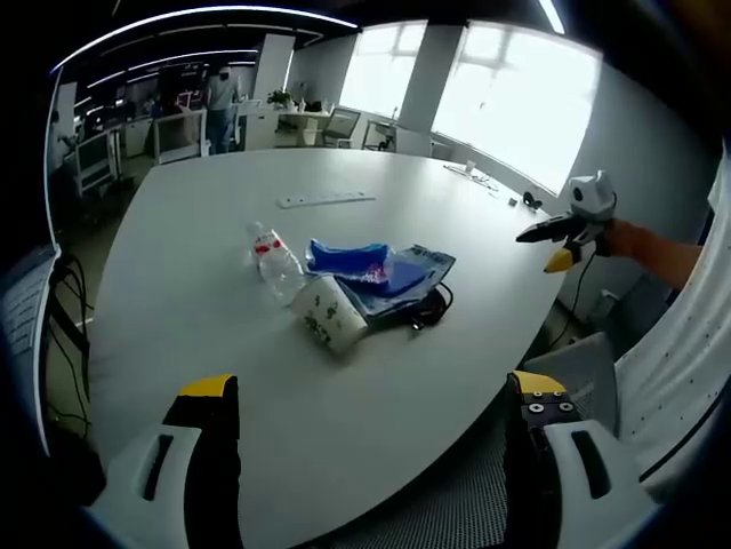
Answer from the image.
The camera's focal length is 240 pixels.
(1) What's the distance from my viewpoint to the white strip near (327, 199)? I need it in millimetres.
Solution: roughly 622 millimetres
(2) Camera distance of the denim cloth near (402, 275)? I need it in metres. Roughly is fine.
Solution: roughly 0.40 metres
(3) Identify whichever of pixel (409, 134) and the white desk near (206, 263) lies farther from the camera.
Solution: pixel (409, 134)
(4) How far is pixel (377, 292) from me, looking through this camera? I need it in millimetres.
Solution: roughly 360 millimetres
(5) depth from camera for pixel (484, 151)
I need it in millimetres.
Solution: roughly 2209 millimetres
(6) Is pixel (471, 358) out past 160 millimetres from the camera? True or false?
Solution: true
